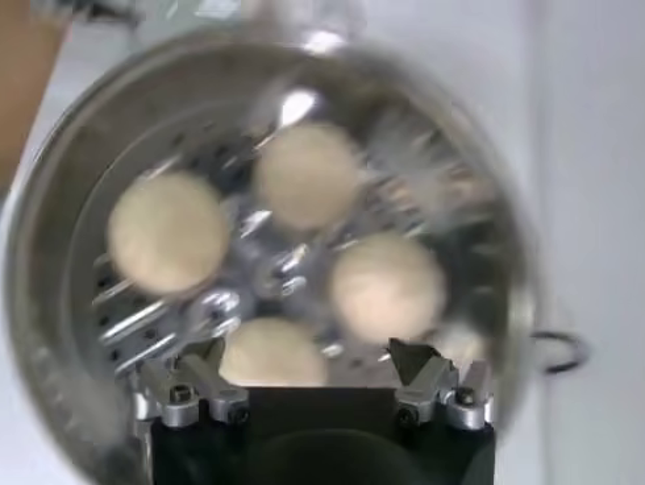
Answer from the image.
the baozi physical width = 7.7 cm
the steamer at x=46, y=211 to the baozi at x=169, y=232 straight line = 6.7 cm
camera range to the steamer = 23.5 cm
